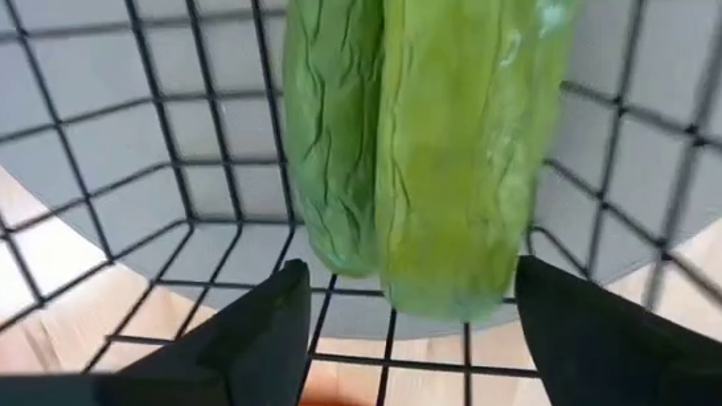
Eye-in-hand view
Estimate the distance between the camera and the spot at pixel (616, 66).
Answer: 5.5 in
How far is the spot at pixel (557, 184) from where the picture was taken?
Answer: 6.4 in
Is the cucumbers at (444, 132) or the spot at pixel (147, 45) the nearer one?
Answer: The cucumbers at (444, 132)
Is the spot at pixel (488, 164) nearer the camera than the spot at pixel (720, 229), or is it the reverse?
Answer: The spot at pixel (488, 164)
